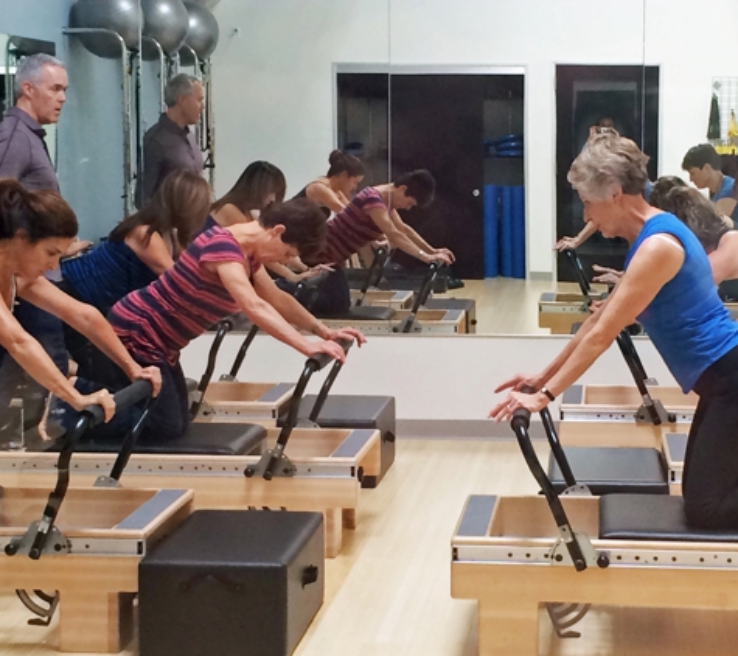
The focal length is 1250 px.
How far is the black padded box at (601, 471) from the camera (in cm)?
398.4
